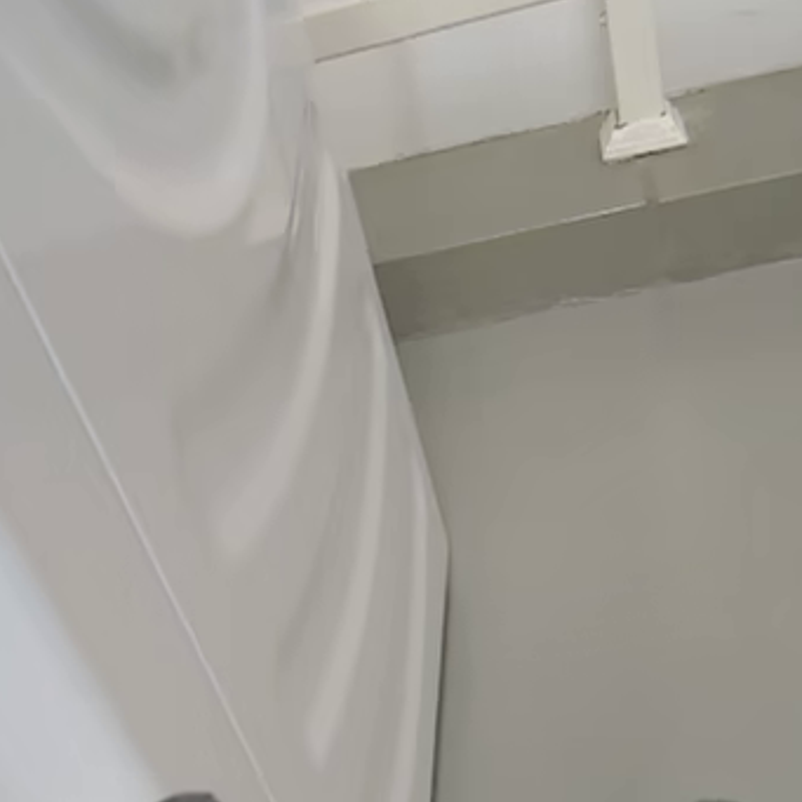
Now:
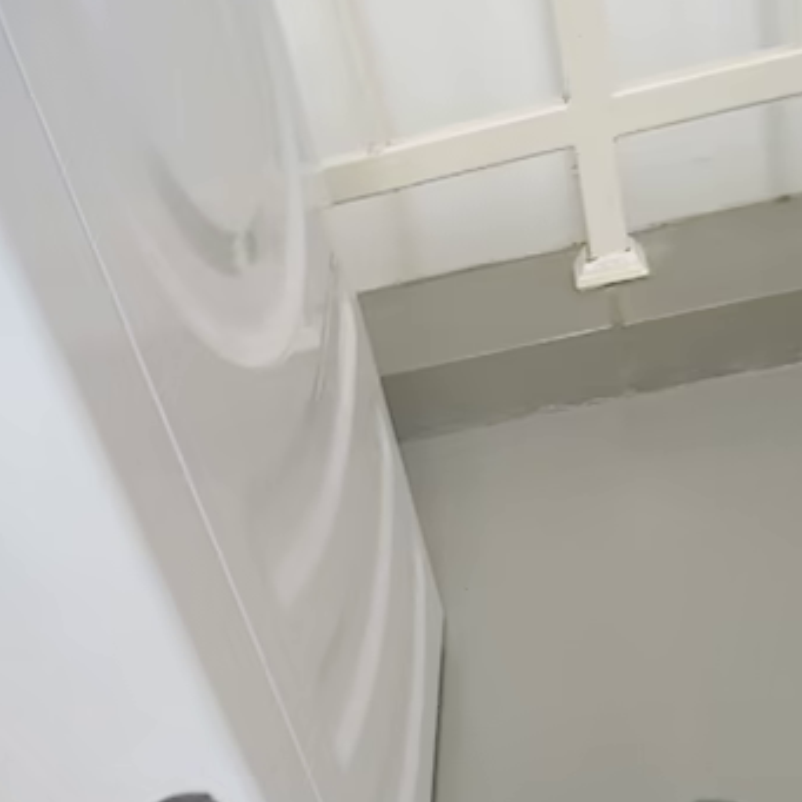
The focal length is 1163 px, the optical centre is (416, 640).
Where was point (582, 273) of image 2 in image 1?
[610, 142]
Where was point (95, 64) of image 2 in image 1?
out of view
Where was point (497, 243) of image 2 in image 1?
[514, 110]
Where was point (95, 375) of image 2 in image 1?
out of view
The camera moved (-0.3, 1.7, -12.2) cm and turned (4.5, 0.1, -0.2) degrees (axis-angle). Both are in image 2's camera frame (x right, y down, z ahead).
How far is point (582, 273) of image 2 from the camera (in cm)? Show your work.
Match in image 1: (610, 142)
Lens distortion: small
Without the rotation = (610, 142) rotated by (-4.5, -0.1, 0.2) degrees = (604, 248)
Parallax in y = 248 - 273 = -25 px
Pixels from centre = 248 - 640 = -392 px
Depth = (focal length · move down - pixels from centre · move ahead) / parallax = (1163 · 1.7 - (-392) · (-12.2)) / (-25) = (1977.1 - 4782.4) / (-25) = -2805.3 / (-25) = 112.2 cm
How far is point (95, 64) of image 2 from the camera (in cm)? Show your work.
Match in image 1: out of view, so can't triangulate
Depth by eye ≈ 35.6 cm
